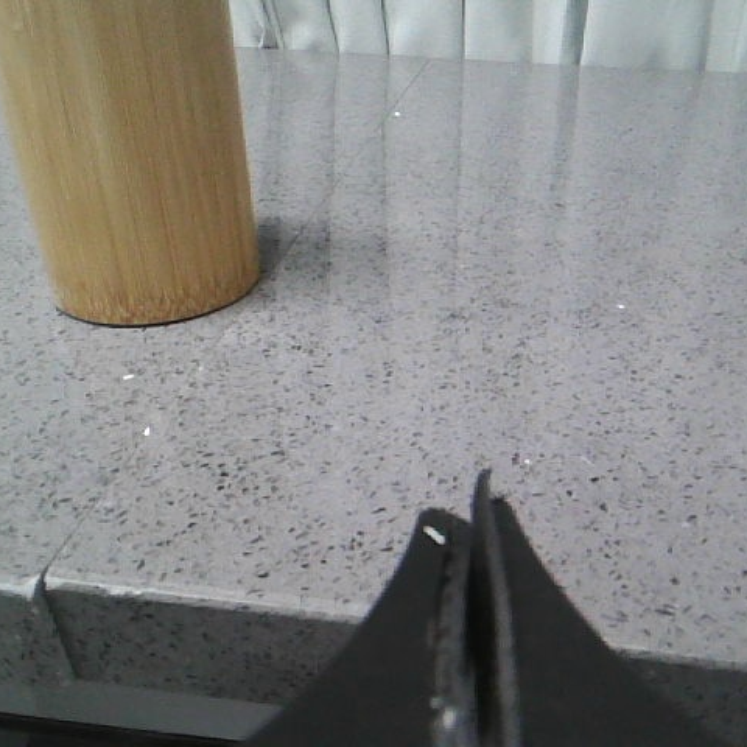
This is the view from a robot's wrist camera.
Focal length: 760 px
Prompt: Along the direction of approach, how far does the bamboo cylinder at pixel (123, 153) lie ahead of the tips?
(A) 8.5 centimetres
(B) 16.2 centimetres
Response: B

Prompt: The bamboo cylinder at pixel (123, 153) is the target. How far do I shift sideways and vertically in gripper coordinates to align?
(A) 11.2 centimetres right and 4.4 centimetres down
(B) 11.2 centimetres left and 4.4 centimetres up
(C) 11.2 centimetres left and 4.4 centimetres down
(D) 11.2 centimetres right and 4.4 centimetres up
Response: B

